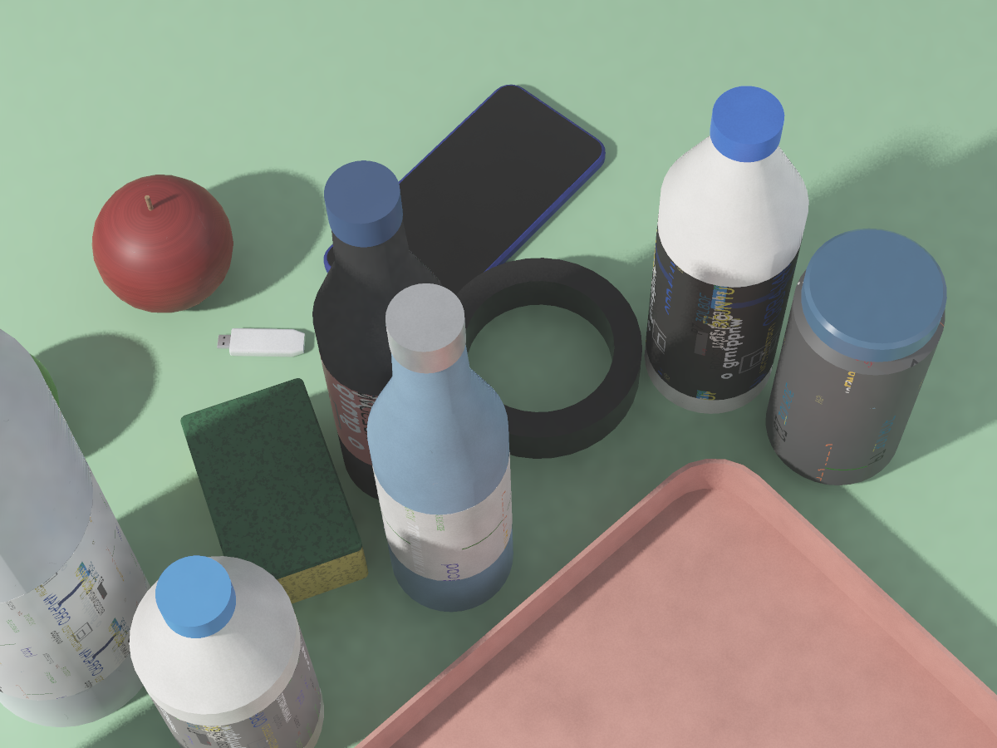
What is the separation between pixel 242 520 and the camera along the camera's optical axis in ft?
2.807

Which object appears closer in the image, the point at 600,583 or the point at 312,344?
the point at 600,583

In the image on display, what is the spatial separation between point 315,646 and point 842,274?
0.997 feet

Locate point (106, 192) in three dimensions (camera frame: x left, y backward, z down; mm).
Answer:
(215, -996, -100)

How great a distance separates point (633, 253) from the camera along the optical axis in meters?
0.970

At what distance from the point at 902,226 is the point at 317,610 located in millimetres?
374

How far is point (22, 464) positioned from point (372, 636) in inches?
10.16

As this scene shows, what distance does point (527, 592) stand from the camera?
87.9 cm

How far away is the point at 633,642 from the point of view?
0.862m

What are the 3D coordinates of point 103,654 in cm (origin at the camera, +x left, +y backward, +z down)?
(17.5, -80.3, 12.4)

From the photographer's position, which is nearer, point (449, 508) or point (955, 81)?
point (449, 508)

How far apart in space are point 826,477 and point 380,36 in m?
0.369

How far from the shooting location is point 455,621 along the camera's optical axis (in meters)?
0.873

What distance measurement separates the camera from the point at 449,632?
2.854 feet

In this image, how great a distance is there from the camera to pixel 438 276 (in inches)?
37.63

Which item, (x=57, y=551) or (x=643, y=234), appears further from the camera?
(x=643, y=234)

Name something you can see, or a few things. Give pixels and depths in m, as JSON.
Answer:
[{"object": "phone", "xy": [493, 184], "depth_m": 0.983}, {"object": "sponge", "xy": [276, 489], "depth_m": 0.863}]

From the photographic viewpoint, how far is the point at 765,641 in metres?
0.861
